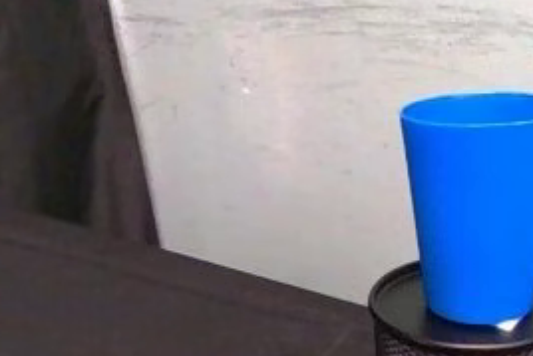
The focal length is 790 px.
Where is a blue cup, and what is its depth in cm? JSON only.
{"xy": [484, 152], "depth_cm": 27.4}
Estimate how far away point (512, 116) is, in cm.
31.9
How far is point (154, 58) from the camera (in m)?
1.02
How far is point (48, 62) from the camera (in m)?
0.98
